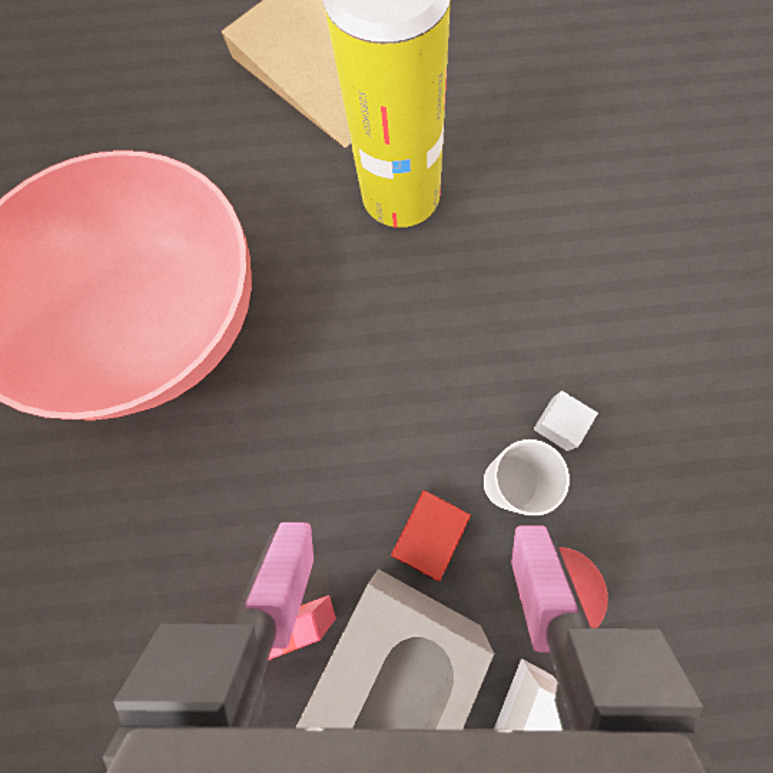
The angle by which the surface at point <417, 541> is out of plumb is 90°.
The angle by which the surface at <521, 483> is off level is 0°.
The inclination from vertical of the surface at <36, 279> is 34°.
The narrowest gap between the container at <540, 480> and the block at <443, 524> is 1.4 centimeters.
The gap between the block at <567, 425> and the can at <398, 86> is 14.4 centimeters.
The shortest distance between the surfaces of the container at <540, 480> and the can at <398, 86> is 16.0 centimeters.
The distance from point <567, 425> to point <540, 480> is 3.4 centimeters.
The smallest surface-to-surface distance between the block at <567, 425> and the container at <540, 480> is 1.9 centimeters.
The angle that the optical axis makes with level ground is 75°.
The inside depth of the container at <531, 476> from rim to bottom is 5.1 centimeters.
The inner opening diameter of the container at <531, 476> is 3.2 centimeters.
